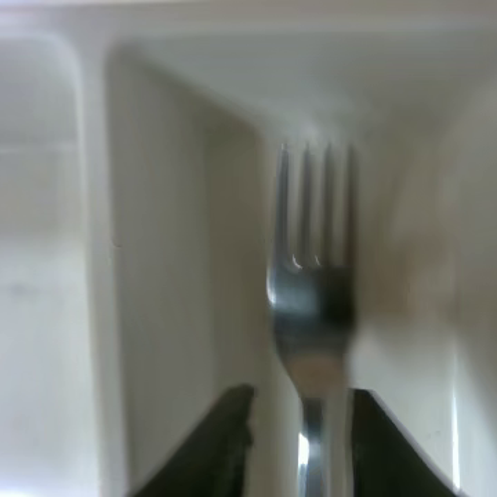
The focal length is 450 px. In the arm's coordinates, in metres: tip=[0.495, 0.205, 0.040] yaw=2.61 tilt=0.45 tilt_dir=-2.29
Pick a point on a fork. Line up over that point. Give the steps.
Fork: at (308, 276)
Going straight down, the gripper lands at: (282, 365)
Error right in the image ≈ 0.008 m
Error up in the image ≈ 0.027 m
Image right, in the arm's axes = (cos(yaw), sin(yaw)) = (cos(2.61), sin(2.61)) = (-0.862, 0.507)
Image up, in the arm's axes = (-sin(yaw), cos(yaw)) = (-0.507, -0.862)
Move = error right * image right + error up * image up = 0.008 * (-0.862, 0.507) + 0.027 * (-0.507, -0.862) = (-0.021, -0.019) m
Goal = tip + move = (0.495, 0.205) + (-0.021, -0.019) = (0.474, 0.186) m
Distance to move = sqrt((-0.021)^2 + (-0.019)^2) = 0.028 m
Lined up before the move (within 0.02 m)? 0.028 >= 0.02, so no
